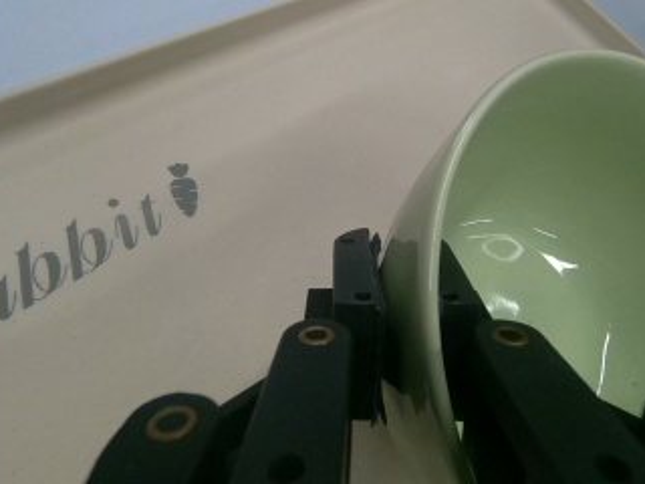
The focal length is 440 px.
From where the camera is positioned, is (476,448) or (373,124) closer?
(476,448)

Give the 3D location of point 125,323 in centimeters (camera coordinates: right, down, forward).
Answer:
(-5.4, 2.3, 12.4)

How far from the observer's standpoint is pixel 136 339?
123mm

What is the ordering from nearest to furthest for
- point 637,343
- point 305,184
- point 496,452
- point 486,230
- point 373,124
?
point 496,452 < point 637,343 < point 486,230 < point 305,184 < point 373,124

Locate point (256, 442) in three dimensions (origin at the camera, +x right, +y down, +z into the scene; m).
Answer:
(-0.008, 0.024, 0.052)

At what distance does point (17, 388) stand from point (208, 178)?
0.079m

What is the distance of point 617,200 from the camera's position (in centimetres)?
11.5

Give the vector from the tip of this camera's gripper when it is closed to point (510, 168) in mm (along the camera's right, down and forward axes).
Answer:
(35, -27, 2)

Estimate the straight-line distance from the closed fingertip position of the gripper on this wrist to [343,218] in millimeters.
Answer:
47

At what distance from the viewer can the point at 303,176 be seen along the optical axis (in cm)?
15.9

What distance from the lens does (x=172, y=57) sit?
0.159 metres

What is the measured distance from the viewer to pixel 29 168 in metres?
0.136

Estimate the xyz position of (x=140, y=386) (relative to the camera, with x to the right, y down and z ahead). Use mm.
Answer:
(-48, 38, 118)

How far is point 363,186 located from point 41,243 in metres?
0.104

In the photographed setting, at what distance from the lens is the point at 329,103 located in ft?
0.581

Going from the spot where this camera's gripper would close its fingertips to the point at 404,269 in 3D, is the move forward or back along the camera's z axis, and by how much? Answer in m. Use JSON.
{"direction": "back", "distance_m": 0.035}

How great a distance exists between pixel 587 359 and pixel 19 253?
162 mm

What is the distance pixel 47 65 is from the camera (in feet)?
0.509

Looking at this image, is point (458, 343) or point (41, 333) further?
point (41, 333)

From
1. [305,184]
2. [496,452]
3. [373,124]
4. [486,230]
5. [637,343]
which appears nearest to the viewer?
[496,452]

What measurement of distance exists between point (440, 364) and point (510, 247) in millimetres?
84

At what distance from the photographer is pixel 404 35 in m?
0.207

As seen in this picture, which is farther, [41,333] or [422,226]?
[41,333]

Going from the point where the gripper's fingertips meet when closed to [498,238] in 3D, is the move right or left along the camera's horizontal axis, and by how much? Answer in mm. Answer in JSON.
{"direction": "right", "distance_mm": 42}

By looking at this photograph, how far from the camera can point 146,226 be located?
0.137m

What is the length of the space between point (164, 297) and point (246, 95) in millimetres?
83
